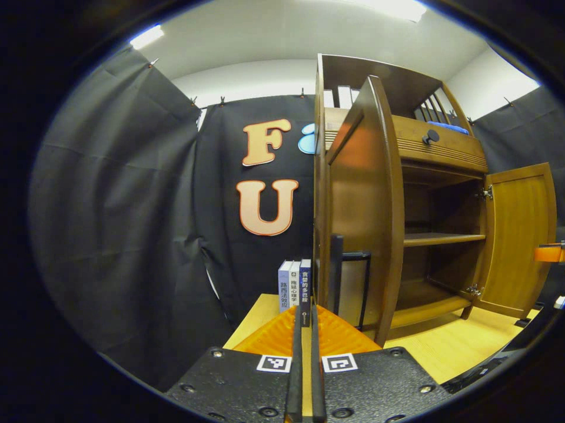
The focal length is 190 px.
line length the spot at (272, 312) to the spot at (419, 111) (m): 1.318
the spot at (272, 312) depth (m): 0.674
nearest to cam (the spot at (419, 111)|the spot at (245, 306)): spot at (419, 111)
